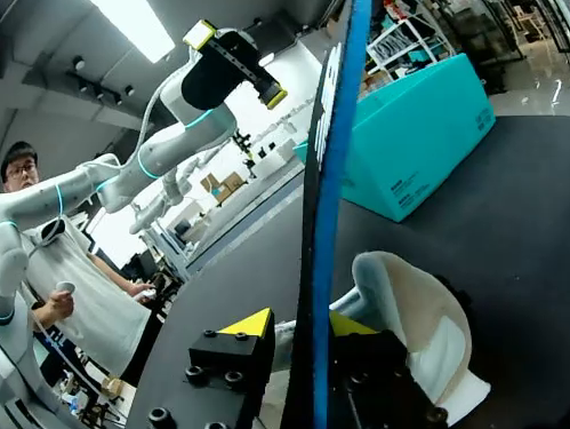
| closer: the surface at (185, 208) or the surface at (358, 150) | The surface at (358, 150). |
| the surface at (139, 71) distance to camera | 2.85 metres. |
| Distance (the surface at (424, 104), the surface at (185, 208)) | 4.88 metres. |
